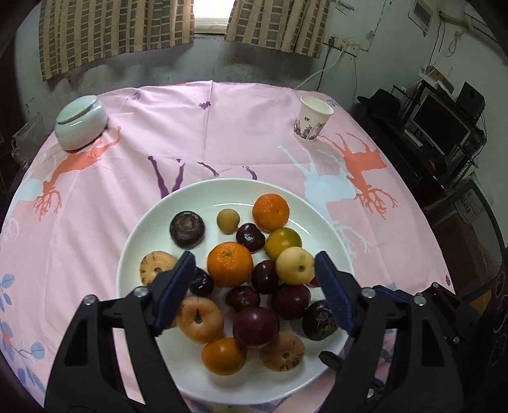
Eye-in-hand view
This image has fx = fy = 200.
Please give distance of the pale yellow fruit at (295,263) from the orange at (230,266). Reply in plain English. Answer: About 0.060 metres apart.
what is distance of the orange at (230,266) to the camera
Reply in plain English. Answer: I'd say 0.174 metres.
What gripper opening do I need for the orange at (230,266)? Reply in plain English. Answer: Probably around 0.045 metres.
